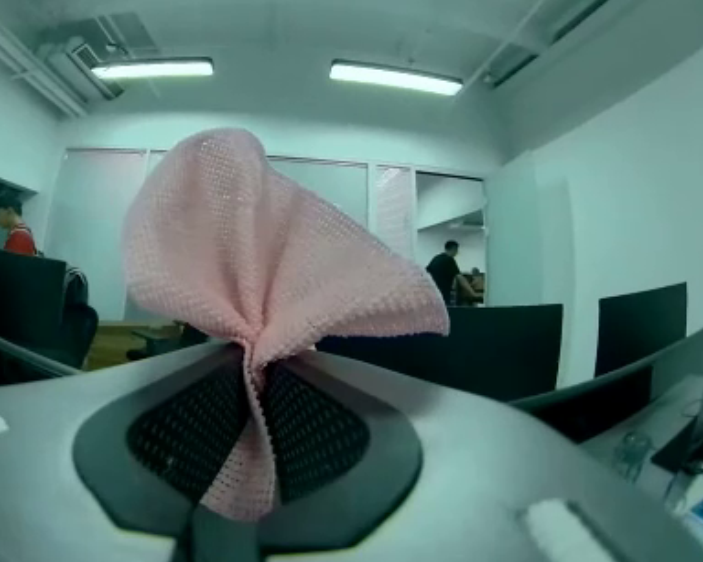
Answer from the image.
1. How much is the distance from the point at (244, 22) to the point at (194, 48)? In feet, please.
2.5 ft
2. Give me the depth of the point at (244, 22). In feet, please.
6.0 ft
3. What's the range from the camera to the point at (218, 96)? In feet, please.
7.4 ft
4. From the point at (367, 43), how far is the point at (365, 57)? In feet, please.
0.8 ft
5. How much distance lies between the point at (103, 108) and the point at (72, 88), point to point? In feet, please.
1.5 ft
